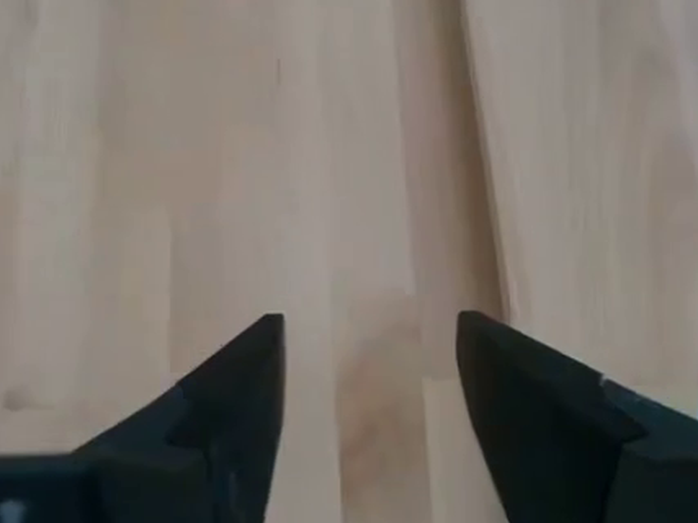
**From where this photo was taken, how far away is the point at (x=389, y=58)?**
Close to 333 millimeters.

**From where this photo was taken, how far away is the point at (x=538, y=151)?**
Close to 275 millimeters.

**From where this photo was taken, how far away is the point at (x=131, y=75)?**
Close to 330 millimeters.

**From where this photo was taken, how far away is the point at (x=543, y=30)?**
Close to 288 millimeters.

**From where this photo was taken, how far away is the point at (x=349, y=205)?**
Close to 316 millimeters.

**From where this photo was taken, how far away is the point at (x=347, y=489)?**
Close to 288 millimeters.

